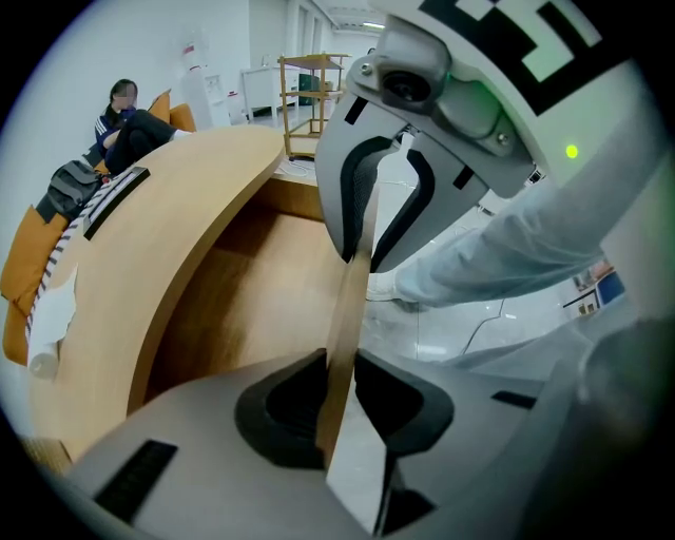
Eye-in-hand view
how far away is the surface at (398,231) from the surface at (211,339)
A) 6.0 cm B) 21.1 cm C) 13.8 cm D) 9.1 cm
B) 21.1 cm
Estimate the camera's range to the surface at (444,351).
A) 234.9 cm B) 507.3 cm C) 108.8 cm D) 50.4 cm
D) 50.4 cm
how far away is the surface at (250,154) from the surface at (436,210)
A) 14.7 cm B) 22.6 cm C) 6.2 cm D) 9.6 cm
B) 22.6 cm
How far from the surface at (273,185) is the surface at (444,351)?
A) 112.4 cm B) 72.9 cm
B) 72.9 cm
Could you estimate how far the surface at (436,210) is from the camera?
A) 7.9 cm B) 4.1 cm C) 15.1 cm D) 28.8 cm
A) 7.9 cm
